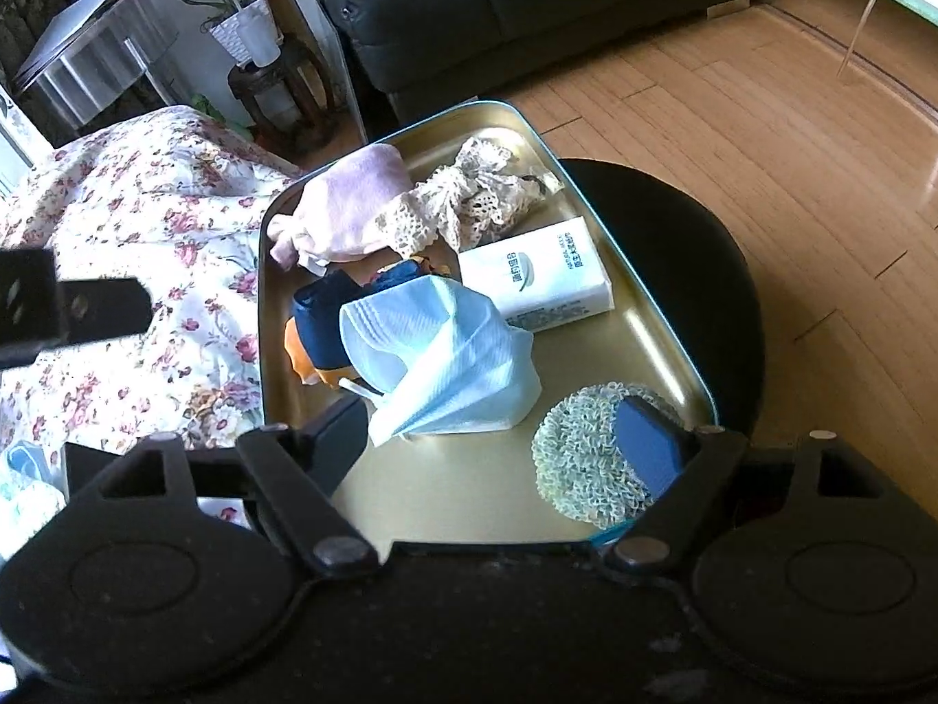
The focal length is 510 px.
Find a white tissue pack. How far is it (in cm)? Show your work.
Pixel: (535, 279)
Endpoints: (522, 234), (551, 328)
Apparent size = sqrt((551 - 522)^2 + (328 - 234)^2) = 98 px
Physical size: about 5.2 cm
Distance from the camera = focal length * physical size / apparent size = 510 * 5.2 / 98 = 27.1 cm
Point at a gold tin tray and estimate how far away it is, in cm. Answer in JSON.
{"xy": [654, 342], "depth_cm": 23.5}
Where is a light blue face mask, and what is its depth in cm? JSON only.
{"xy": [433, 355], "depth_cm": 20.4}
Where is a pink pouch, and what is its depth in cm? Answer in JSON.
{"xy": [352, 212], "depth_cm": 29.3}
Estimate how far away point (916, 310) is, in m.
0.532
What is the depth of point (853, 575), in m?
0.046
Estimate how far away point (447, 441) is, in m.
0.240
